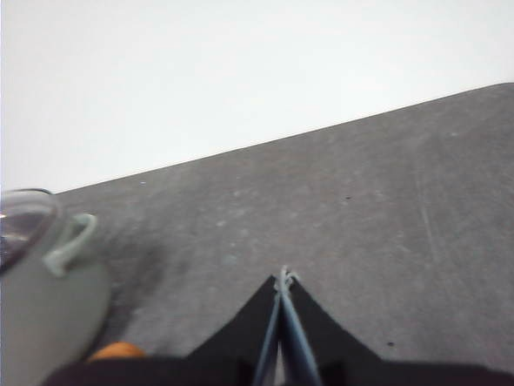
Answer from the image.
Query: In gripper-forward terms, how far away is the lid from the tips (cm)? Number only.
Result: 28.9
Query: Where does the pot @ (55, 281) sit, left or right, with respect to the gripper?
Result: left
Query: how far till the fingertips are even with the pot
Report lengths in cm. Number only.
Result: 19.7
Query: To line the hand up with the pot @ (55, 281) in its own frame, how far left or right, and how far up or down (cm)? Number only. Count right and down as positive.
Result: [-21.0, 12.0]
